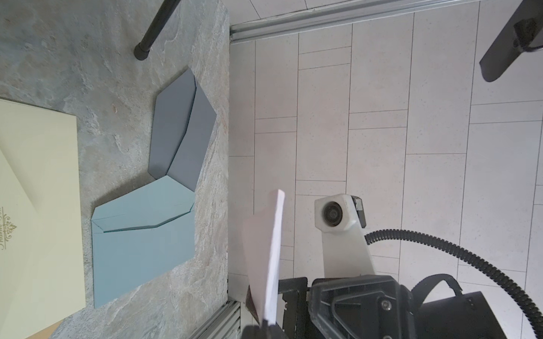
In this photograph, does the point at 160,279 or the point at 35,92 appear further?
the point at 160,279

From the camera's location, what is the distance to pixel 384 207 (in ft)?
2.06

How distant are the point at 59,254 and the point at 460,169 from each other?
738 mm

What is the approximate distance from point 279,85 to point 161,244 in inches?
18.98

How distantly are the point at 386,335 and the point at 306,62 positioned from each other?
625 millimetres

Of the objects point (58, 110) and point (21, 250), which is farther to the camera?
point (58, 110)

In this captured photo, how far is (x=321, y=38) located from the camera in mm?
669

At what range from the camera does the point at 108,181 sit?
333 mm

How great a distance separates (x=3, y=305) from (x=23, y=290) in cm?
1.7

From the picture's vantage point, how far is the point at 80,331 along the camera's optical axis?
0.29 m

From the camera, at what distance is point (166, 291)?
0.44m

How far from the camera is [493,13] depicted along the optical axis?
1.855ft

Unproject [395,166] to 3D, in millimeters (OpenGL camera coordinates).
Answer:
(296, 4, -621)

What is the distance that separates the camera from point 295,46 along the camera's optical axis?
2.255ft

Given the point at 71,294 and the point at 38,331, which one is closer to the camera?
the point at 38,331

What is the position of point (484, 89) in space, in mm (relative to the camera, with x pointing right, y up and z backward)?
(454, 157, -570)

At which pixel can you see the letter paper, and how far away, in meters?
(274, 250), 0.104 meters

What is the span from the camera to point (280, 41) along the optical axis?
2.292 feet
